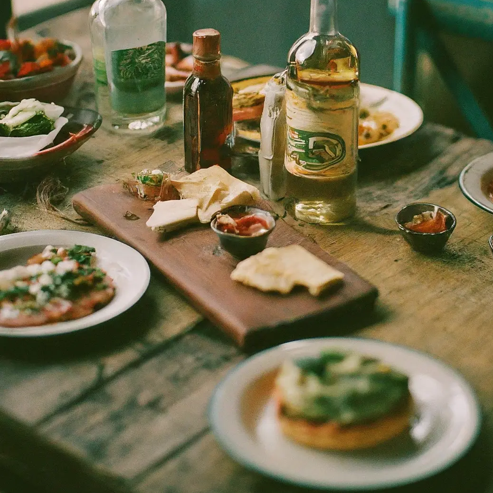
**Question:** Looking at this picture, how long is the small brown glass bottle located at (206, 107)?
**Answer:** About 0.164 m, I think.

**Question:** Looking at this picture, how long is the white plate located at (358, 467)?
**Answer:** About 0.228 m, I think.

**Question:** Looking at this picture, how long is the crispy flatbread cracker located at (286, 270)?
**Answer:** About 0.111 m, I think.

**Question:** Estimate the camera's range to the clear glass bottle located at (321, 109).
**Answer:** Estimated at 1.226 m.

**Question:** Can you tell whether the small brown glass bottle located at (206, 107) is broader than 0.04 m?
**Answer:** yes

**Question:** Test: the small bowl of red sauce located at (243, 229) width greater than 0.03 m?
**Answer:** yes

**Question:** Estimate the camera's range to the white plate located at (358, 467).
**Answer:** Approximately 0.939 m.

